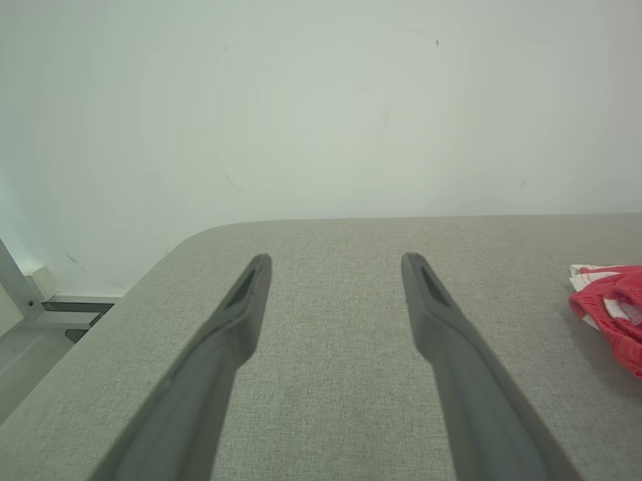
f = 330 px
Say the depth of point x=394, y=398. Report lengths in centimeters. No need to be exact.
23 centimeters, roughly.
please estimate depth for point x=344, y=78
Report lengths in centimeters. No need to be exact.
The depth is 58 centimeters.
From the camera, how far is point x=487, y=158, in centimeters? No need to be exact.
Roughly 61 centimeters.
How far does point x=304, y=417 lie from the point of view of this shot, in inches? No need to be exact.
I'd say 9 inches.
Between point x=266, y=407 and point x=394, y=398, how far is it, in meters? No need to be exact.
I'd say 0.10 meters.
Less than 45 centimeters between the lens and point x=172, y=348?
Yep.
